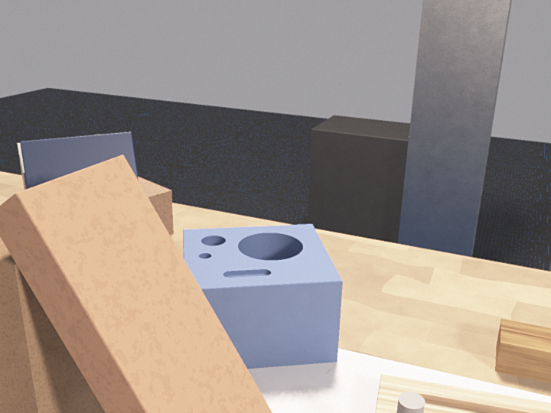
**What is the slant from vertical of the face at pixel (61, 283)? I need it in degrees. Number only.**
0

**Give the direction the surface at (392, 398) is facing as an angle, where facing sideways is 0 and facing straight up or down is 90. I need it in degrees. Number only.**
90

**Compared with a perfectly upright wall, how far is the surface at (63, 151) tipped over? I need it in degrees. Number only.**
23

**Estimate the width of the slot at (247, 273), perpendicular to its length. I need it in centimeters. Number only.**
1

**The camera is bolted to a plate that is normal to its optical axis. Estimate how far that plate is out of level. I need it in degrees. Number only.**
69

